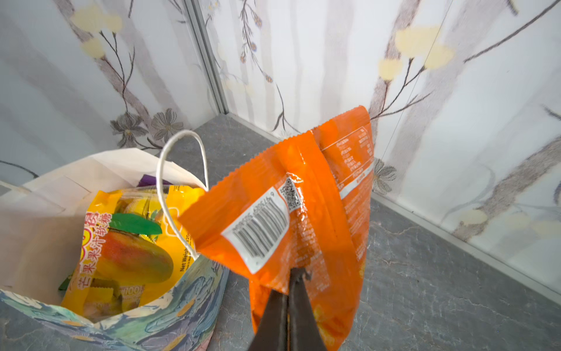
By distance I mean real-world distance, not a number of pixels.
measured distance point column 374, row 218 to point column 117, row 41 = 725 mm.
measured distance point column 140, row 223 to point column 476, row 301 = 556 mm.
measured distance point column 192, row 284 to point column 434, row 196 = 488 mm.
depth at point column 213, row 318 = 293 mm.
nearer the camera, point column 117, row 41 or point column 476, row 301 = Point column 476, row 301.
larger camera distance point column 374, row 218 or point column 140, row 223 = Point column 374, row 218.
